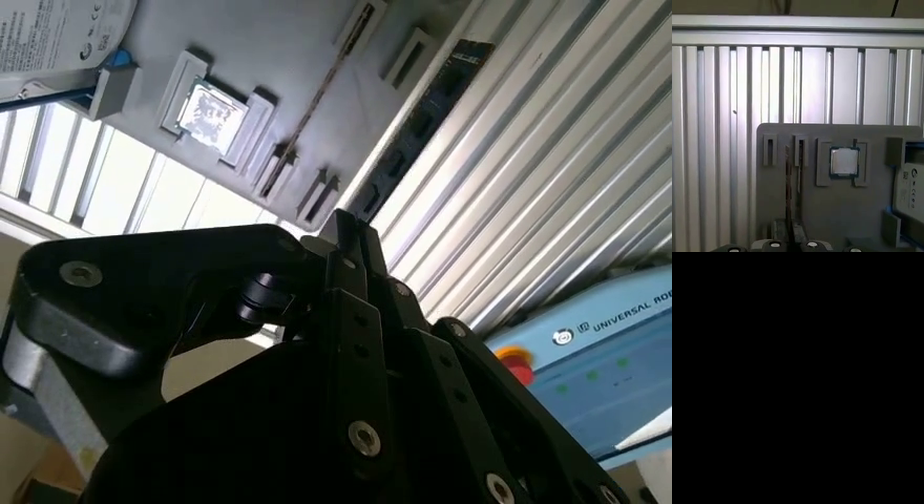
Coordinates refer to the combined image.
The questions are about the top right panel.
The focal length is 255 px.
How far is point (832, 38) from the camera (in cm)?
30.9
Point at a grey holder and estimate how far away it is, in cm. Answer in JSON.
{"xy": [820, 205], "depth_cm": 31.9}
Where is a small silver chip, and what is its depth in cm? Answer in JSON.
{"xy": [844, 160], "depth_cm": 30.3}
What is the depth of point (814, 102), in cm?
31.5
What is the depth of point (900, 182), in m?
0.30
